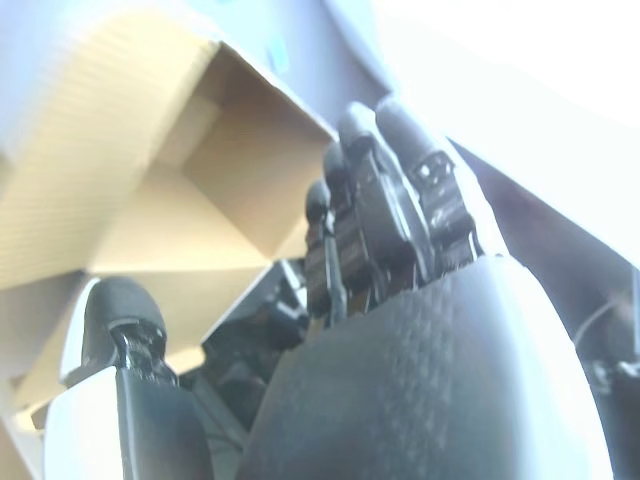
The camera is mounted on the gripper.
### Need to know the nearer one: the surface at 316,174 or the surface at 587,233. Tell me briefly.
The closer one is the surface at 316,174.

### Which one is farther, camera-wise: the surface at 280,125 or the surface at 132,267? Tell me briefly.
Probably the surface at 280,125.

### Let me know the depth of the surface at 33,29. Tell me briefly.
Approximately 7.2 in.

